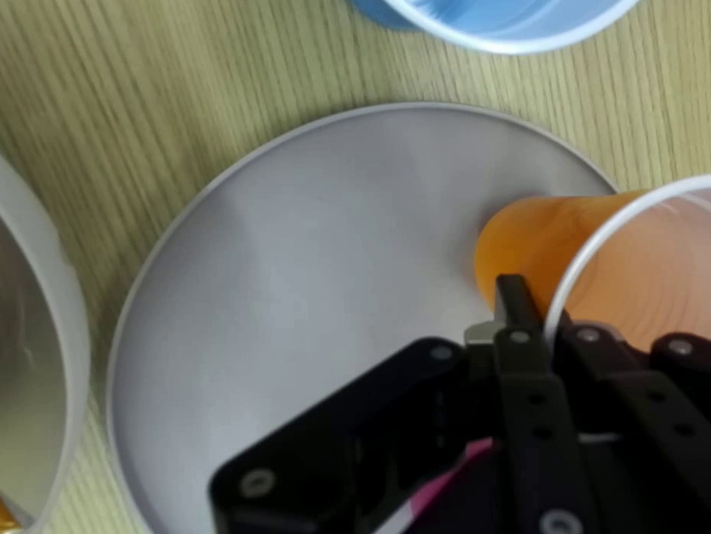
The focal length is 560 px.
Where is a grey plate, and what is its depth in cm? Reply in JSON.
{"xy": [305, 270], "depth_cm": 24.6}
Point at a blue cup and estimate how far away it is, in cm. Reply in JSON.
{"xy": [451, 10], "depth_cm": 23.4}
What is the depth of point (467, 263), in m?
0.264
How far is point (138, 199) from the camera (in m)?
0.225
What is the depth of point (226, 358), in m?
0.247
